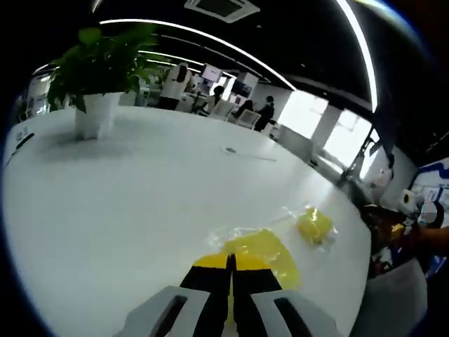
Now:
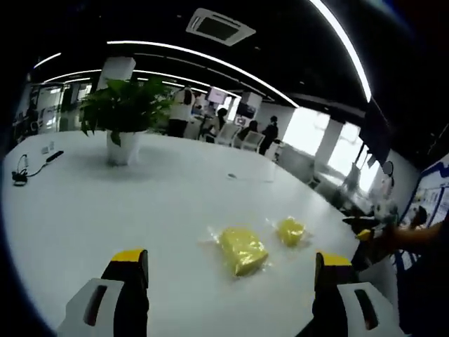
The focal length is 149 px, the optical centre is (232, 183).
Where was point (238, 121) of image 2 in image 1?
[233, 100]
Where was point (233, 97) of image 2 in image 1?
[228, 78]
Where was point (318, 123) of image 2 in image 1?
[315, 107]
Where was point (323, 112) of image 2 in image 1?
[321, 97]
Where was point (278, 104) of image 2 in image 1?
[275, 86]
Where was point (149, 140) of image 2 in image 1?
[131, 111]
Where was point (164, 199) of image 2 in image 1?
[135, 182]
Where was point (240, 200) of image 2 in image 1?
[245, 182]
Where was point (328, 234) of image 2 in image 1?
[345, 228]
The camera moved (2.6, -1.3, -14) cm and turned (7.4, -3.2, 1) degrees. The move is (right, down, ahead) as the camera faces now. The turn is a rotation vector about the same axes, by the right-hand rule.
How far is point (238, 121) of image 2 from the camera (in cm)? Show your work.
Match in image 1: (233, 100)
Lens distortion: too large to triangulate
Depth ≈ 376.3 cm
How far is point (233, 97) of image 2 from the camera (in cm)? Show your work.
Match in image 1: (228, 78)
Lens distortion: too large to triangulate
Depth ≈ 581.8 cm
